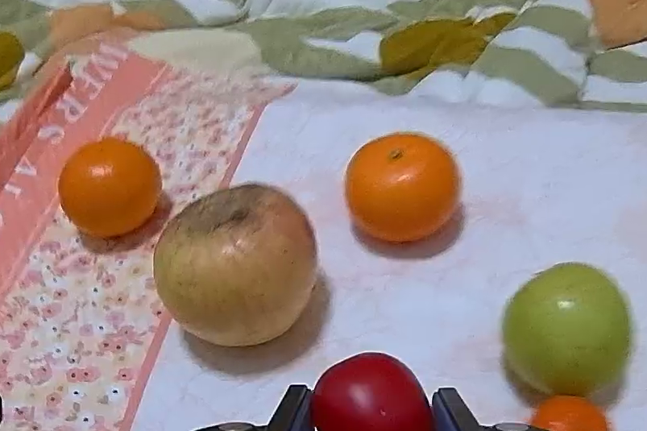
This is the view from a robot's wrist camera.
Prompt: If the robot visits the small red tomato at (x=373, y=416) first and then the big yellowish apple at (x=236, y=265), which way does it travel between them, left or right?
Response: left

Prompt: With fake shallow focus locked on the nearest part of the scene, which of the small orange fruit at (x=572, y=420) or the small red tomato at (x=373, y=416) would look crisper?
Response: the small red tomato

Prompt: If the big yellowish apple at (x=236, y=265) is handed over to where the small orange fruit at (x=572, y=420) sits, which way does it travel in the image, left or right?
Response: right

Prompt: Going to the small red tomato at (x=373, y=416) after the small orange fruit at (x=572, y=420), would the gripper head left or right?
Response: left

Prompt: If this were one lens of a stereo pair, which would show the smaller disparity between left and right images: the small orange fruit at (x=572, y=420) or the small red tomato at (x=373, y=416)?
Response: the small orange fruit

